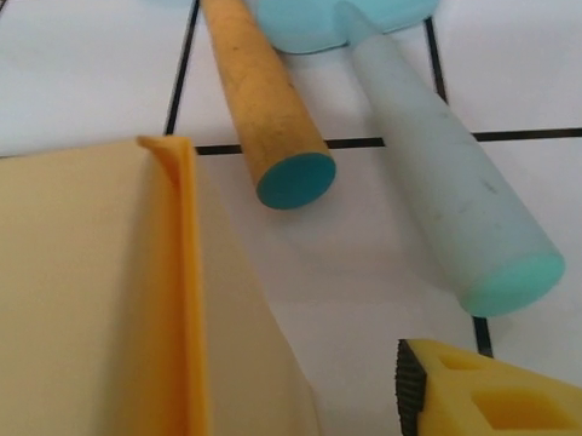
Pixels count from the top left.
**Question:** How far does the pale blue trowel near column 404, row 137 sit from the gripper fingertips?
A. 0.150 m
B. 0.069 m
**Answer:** B.

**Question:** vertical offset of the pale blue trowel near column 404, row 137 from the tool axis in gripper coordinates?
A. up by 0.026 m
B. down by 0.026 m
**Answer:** A.

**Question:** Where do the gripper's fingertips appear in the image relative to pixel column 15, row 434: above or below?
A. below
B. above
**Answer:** B.

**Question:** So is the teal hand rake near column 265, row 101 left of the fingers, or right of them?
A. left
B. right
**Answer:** A.

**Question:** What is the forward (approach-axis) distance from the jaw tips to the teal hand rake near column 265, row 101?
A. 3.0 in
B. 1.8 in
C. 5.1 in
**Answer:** A.

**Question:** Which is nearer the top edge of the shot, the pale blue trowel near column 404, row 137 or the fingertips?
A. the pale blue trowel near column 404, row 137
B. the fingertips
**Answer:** A.

